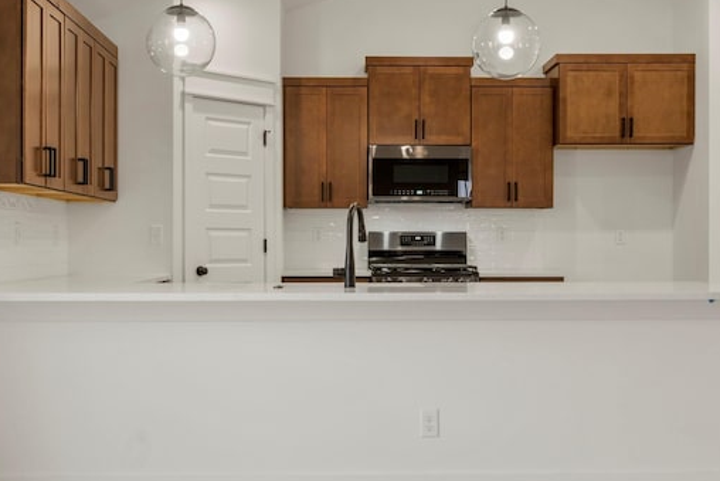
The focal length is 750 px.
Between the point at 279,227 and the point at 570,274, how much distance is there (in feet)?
7.37

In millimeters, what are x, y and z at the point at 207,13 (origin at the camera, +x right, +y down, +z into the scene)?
(-1006, -1498, 4965)

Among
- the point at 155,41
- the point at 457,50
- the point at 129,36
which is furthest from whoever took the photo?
the point at 457,50

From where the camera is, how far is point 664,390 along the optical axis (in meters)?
3.09

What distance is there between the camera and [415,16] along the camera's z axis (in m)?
5.69

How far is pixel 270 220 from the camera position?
5.14 metres

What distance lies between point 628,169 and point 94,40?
152 inches

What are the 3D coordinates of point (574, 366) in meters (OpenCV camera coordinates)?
(0.88, 0.52, 3.09)

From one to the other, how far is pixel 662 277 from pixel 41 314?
4.43m

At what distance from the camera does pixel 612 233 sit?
5.70 m

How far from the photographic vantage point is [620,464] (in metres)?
3.09

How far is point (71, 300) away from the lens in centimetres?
295

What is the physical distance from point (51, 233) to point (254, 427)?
2097 mm

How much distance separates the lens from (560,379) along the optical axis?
3088 mm

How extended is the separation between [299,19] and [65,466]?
3735mm

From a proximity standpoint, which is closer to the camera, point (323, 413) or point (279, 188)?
point (323, 413)

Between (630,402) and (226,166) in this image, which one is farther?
(226,166)

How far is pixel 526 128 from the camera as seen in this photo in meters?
5.38

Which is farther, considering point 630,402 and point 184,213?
point 184,213

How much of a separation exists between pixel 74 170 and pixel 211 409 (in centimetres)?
158

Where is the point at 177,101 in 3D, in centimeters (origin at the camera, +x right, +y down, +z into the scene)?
(-114, -87, 470)

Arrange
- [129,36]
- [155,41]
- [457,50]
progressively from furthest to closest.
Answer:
[457,50] → [129,36] → [155,41]

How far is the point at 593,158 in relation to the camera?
5.69 metres
